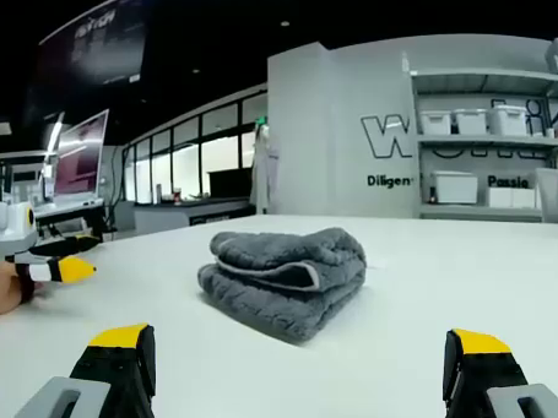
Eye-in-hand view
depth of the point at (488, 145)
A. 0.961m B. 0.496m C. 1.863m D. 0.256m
C.
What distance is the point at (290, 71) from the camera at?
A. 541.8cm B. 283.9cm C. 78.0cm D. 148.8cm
B.
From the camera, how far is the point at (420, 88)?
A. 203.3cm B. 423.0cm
A.
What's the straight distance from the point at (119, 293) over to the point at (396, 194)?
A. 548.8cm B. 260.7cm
B.
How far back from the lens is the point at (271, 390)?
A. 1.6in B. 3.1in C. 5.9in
C.
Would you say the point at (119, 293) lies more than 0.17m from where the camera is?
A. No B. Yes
B.
